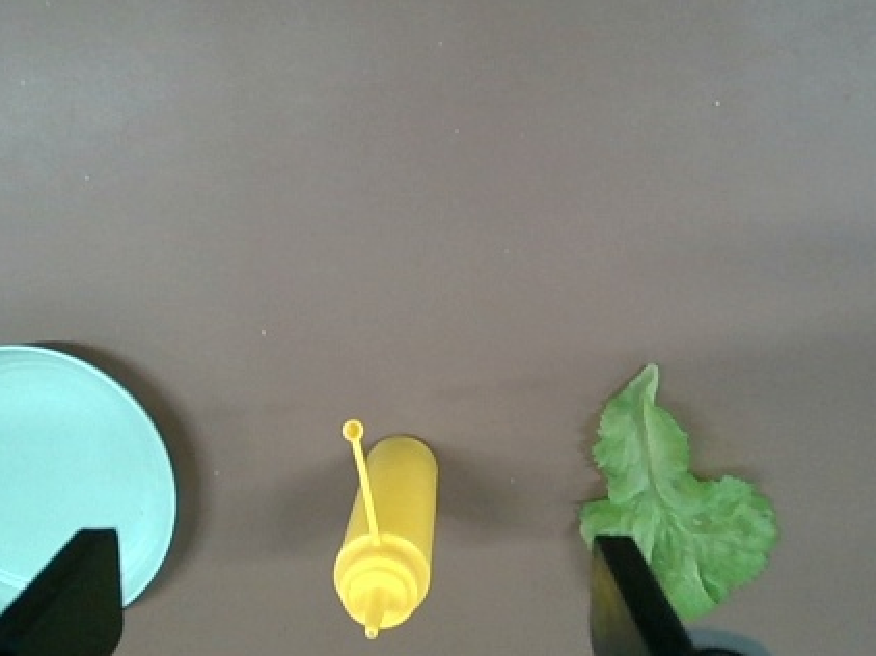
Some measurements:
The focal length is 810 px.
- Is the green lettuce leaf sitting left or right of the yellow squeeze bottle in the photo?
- Right
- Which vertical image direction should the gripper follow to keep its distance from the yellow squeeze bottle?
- Up
